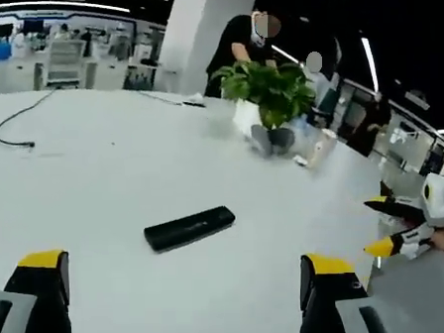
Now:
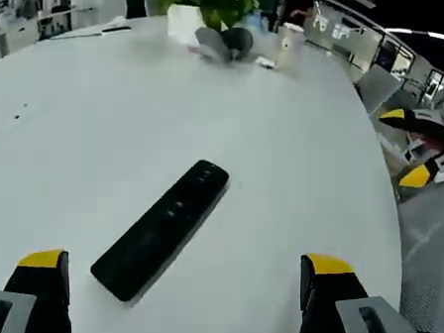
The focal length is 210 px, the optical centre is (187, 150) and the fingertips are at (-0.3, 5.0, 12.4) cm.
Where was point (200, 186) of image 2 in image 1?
[217, 219]
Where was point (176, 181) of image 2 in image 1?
[204, 211]
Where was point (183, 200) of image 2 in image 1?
[207, 222]
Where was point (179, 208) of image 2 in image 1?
[203, 224]
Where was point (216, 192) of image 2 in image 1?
[224, 224]
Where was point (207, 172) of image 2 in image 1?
[223, 213]
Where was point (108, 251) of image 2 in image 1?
[158, 225]
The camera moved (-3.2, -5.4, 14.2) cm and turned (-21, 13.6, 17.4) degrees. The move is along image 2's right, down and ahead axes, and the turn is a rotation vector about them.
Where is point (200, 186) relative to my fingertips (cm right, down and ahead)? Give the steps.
Same point in image 1: (217, 219)
Lens distortion: small
Without the rotation = (217, 219) rotated by (21, -13.6, -17.4) degrees = (174, 136)
Shift in y = 136 - 186 = -50 px
Pixels from centre = 136 - 150 = -14 px
Depth = (focal length * move down - pixels from centre * move ahead) / shift = (210 * (-5.4) - (-14) * 14.2) / (-50) = (-1134 - (-198.8)) / (-50) = -935.2 / (-50) = 18.7 cm
Right of the camera = (x - centre x) * depth / focal length = (200 - 187) * 18.7 / 210 = 1.2 cm
Down from the camera = (y - centre y) * depth / focal length = (186 - 150) * 18.7 / 210 = 3.2 cm
Offset = (right, down, depth) - fingertips = (1.2, 3.2, 18.7) - (-0.3, 5.0, 12.4) = (1.5, -1.8, 6.3) cm
Is that point where the fingertips would close? no
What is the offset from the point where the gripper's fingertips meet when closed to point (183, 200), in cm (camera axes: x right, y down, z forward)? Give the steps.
Same point in image 1: (207, 222)
Lens distortion: small
Without the rotation = (207, 222) rotated by (21, -13.6, -17.4) degrees = (166, 142)
Shift in y = 142 - 200 = -58 px
Pixels from centre = 142 - 150 = -8 px
Depth = (focal length * move down - pixels from centre * move ahead) / shift = (210 * (-5.4) - (-8) * 14.2) / (-58) = (-1134 - (-113.6)) / (-58) = -1020.4 / (-58) = 17.6 cm
Right of the camera = (x - centre x) * depth / focal length = (183 - 187) * 17.6 / 210 = -0.3 cm
Down from the camera = (y - centre y) * depth / focal length = (200 - 150) * 17.6 / 210 = 4.2 cm
Offset = (right, down, depth) - fingertips = (-0.3, 4.2, 17.6) - (-0.3, 5.0, 12.4) = (0.0, -0.8, 5.2) cm
Is that point where the fingertips would close? no
